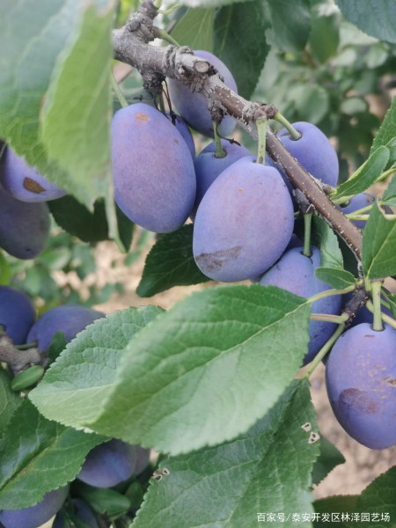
How wide is the green leaf @ [192, 371], for grasping purposes? (Unit: m) A rough figure will do. Leave out the unit.
=> 0.05
Actual length of the ripe plum fruit @ [151, 169], please. (Unit: m) A rough figure will do. Leave out the unit.
=> 0.05
Width of the ripe plum fruit @ [151, 169] please. (Unit: m) A rough figure will do. Leave out the unit.
=> 0.03
Need to know how long the green leaf @ [192, 371] is before moving on. (Unit: m) A rough figure will do. Leave out the unit.
=> 0.09
